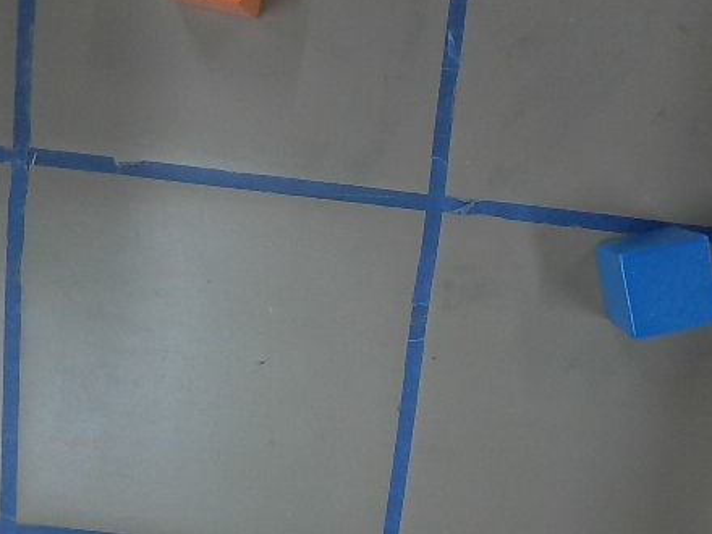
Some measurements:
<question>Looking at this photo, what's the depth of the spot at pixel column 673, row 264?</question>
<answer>0.391 metres</answer>
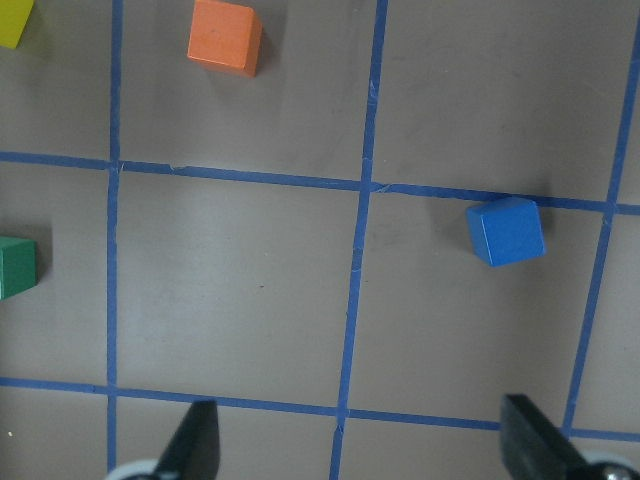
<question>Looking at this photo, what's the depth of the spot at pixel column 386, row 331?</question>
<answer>0.475 metres</answer>
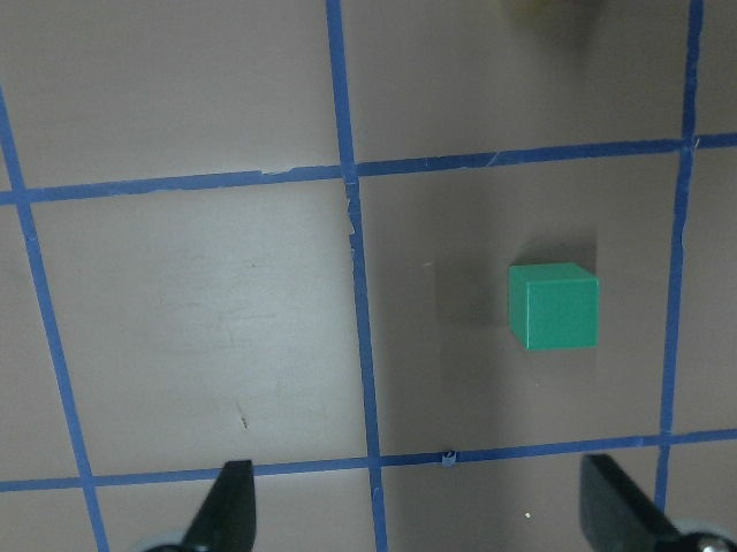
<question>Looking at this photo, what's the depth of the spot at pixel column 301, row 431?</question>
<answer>0.437 metres</answer>
